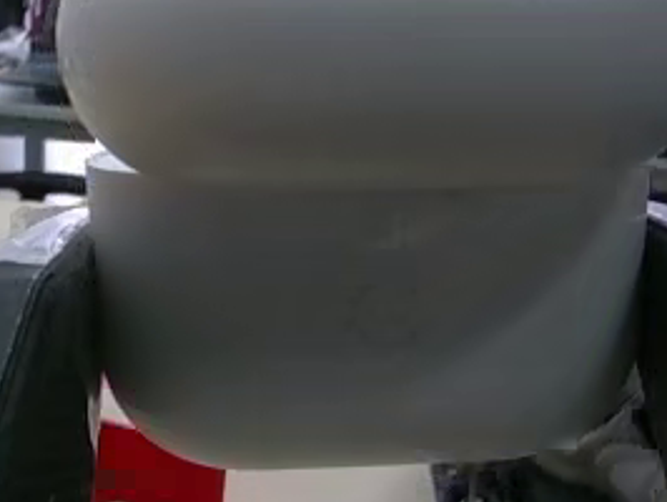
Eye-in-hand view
Camera-to-case seen at column 387, row 181 range? -> 8 cm
Where along the depth axis is the spot at pixel column 322, row 425, counting from the camera? -> 9 cm
How far off is the spot at pixel column 91, row 26 from whoever took this picture? -> 8 cm
How much distance separates the camera from the spot at pixel column 522, row 237? -> 9 cm
Depth of the spot at pixel column 364, row 282 from the viewer? -> 9 cm
From where this photo was taken, how far away is the spot at pixel column 510, row 362? -> 9 cm
